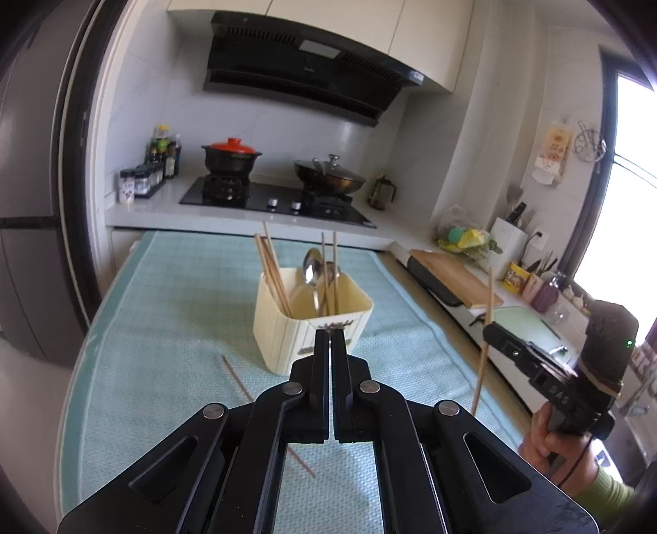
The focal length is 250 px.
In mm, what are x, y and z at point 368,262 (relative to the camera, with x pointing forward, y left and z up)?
(834, -141, 31)

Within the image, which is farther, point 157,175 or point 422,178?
point 422,178

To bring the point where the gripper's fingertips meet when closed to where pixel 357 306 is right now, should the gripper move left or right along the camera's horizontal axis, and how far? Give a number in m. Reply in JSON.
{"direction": "right", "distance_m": 0.053}

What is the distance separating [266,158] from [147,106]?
66.1 centimetres

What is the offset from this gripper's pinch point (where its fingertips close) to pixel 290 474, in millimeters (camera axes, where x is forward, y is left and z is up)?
(109, 45, -217)

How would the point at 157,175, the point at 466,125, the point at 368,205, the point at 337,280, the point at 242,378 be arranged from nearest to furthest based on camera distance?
the point at 242,378, the point at 337,280, the point at 157,175, the point at 466,125, the point at 368,205

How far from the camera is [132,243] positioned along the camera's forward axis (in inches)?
25.01

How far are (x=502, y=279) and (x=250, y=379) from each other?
3.546 feet

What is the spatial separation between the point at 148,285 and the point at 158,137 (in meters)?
0.806

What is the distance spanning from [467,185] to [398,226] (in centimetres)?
40.3

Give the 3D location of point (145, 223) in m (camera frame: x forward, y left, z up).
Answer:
(0.615, 0.543, 0.147)

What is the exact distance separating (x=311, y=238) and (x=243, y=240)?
225 millimetres

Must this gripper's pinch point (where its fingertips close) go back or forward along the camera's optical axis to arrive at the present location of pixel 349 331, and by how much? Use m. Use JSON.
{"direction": "forward", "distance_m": 0.254}

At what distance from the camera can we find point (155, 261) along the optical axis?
524 millimetres

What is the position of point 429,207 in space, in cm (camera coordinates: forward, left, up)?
(106.3, -46.8, 29.4)

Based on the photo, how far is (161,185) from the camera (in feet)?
2.684

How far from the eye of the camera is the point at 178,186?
86.5 cm

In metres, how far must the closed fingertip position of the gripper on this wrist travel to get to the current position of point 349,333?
0.267

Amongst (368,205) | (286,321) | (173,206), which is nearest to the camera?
(286,321)

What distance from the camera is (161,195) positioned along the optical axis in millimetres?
741

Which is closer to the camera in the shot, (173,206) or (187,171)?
(173,206)

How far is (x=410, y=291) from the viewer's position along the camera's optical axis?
2.445 feet

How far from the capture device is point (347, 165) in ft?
4.308

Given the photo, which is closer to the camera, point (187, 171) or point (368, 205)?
point (187, 171)

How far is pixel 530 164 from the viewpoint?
2.673 ft

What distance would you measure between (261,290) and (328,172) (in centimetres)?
67.8

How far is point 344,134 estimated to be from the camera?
1211 mm
